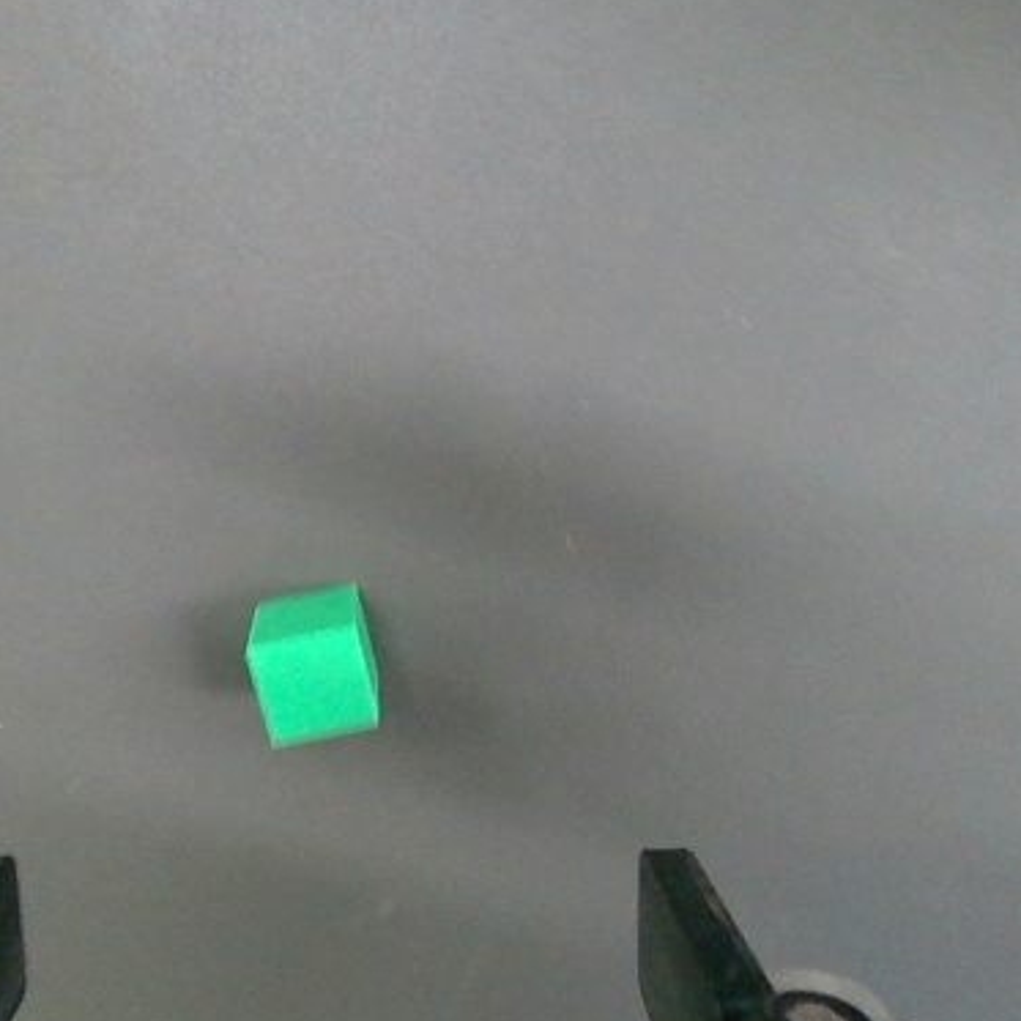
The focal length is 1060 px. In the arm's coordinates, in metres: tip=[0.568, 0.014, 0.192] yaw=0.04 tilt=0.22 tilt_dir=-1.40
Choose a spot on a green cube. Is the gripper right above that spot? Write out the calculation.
Green cube: at (318, 666)
Spot straight below the gripper: (350, 533)
Error right in the picture ≈ -0.010 m
Error up in the picture ≈ -0.033 m
Picture right, in the arm's axes = (cos(yaw), sin(yaw)) = (cos(0.04), sin(0.04)) = (0.999, 0.040)
Picture up, in the arm's axes = (-sin(yaw), cos(yaw)) = (-0.040, 0.999)
Move = error right × picture right + error up × picture up = -0.010 × (0.999, 0.040) + (-0.033) × (-0.040, 0.999) = (-0.009, -0.033) m
New position = tip + move = (0.568, 0.014) + (-0.009, -0.033) = (0.559, -0.019) m
Length of the move = √((-0.009)² + (-0.033)²) = 0.034 m
Lined up (within 0.02 m)? 0.034 ≥ 0.02, so no
